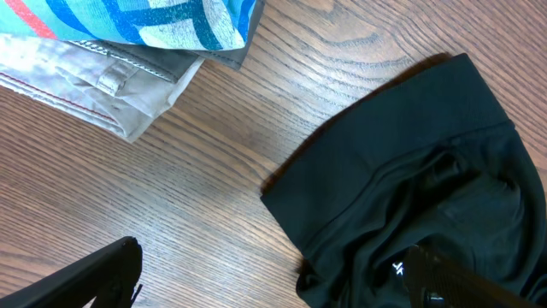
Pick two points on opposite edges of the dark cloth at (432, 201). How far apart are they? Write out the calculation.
True size ≈ 18.0 cm
Endpoints: (309, 263), (527, 154)
Apparent size = sqrt((527 - 309)^2 + (263 - 154)^2) = 244 px
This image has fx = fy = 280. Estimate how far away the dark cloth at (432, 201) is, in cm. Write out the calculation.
Distance from the camera = focal length * true size / apparent size = 280 * 18.0 / 244 = 20.7 cm
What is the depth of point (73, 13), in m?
0.109
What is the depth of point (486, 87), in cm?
19.6
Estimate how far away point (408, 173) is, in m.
0.214
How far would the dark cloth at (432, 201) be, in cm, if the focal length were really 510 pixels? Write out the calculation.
Distance from the camera = focal length * true size / apparent size = 510 * 18.0 / 244 = 37.6 cm
